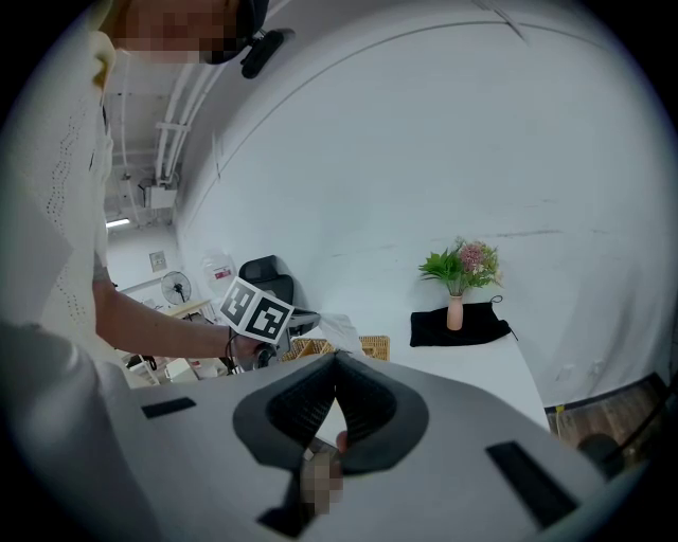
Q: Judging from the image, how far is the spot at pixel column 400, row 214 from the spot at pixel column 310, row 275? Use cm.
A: About 59.0 centimetres
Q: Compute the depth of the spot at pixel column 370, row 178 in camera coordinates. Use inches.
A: About 24.1 inches
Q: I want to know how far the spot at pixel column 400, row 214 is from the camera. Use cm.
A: About 59.2 centimetres
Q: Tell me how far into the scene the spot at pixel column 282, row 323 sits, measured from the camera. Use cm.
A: About 22.3 centimetres
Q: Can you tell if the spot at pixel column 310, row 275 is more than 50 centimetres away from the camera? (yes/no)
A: Yes
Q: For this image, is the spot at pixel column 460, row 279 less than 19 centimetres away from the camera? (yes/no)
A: No
